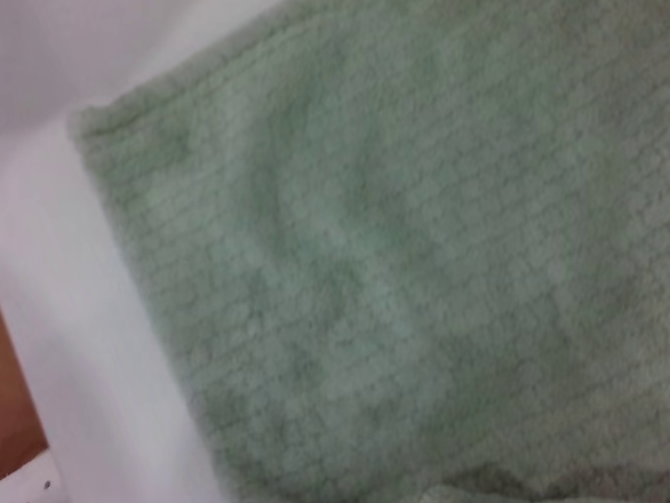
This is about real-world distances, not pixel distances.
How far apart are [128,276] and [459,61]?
15.9 cm

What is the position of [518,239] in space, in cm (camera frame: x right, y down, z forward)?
(6.6, -0.4, 25.1)

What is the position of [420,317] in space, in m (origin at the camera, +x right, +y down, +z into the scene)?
(0.031, 0.024, 0.254)

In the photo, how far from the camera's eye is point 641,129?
0.25 m

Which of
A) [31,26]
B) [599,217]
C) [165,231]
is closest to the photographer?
[599,217]

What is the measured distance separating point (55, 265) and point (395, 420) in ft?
0.53

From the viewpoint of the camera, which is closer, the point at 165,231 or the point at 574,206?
the point at 574,206

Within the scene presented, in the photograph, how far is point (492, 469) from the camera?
24.0 cm

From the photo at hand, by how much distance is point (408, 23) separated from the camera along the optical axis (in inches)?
10.81

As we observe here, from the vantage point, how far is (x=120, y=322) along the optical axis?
28.7cm

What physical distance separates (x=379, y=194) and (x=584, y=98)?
3.23 inches

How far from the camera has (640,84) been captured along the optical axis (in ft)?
0.82

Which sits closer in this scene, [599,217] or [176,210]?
[599,217]

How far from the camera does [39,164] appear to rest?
0.32m

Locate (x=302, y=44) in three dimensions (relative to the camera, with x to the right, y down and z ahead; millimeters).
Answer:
(-13, -84, 281)

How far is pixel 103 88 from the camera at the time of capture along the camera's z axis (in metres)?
0.32

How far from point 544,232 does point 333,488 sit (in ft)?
0.39

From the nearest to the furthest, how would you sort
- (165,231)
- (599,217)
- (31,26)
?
1. (599,217)
2. (165,231)
3. (31,26)

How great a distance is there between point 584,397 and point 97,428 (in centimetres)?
18.7

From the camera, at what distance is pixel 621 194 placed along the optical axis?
0.803 feet

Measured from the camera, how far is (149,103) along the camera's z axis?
29.3cm

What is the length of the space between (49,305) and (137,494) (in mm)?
88

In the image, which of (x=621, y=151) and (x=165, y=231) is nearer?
(x=621, y=151)
